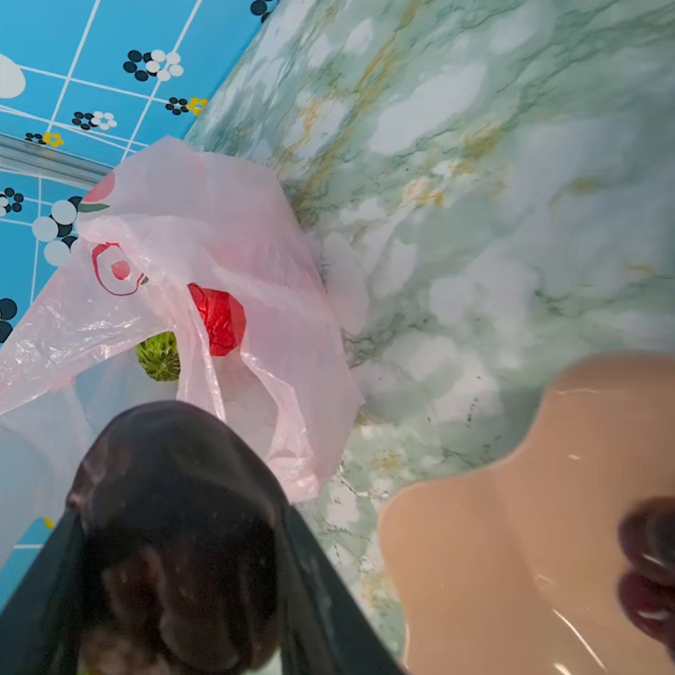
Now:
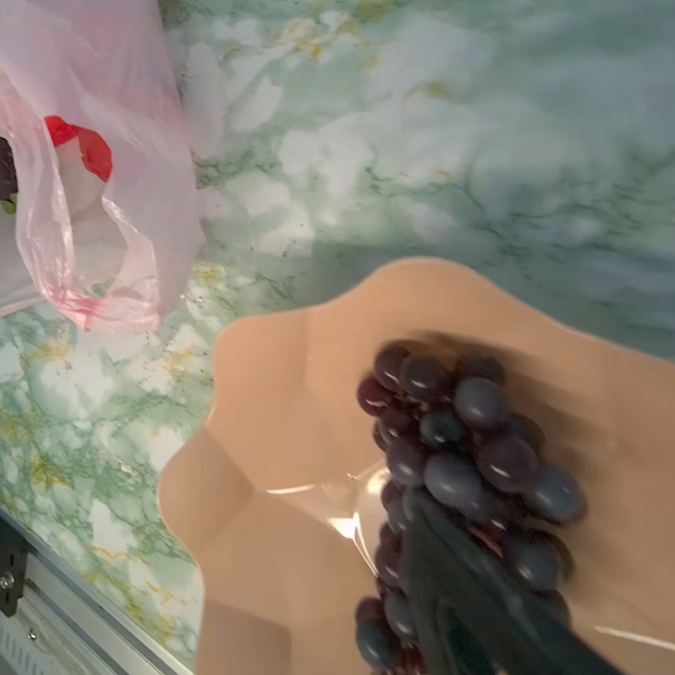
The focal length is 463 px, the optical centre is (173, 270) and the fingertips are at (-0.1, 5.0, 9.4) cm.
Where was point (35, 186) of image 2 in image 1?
[190, 360]
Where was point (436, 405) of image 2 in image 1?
out of view
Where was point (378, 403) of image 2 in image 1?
[659, 614]
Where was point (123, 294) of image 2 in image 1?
[278, 455]
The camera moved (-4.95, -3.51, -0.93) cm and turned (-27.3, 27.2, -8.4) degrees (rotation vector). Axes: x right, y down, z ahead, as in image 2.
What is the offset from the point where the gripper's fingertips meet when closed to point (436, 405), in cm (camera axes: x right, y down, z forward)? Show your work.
Match in image 1: out of view, so can't triangulate
Depth by eye ≈ 18.7 cm
Right of the camera ≈ 10.5 cm
Down from the camera ≈ 5.1 cm
From the fingertips = (right, down, depth) - fingertips = (10.5, 5.1, 18.7) - (-0.1, 5.0, 9.4) = (10.6, 0.1, 9.3) cm
Is that point where the fingertips would close? no
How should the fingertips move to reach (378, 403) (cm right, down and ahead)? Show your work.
Match in image 1: (659, 614)
Lens distortion: small
Without the rotation = (659, 614) rotated by (27.3, -27.2, 8.4) degrees = (272, 331)
Parallax in x = 272 - 378 = -106 px
Pixels from centre = 272 - 173 = 99 px
Depth = (focal length · move right - pixels from centre · move ahead) / parallax = (463 · (-4.95) - 99 · (-0.93)) / (-106) = (-2291.85 - (-92.07)) / (-106) = -2199.78 / (-106) = 20.8 cm
Right of the camera ≈ 9.1 cm
Down from the camera ≈ 5.6 cm
From the fingertips = (right, down, depth) - fingertips = (9.1, 5.6, 20.8) - (-0.1, 5.0, 9.4) = (9.2, 0.6, 11.4) cm
Is that point where the fingertips would close? no
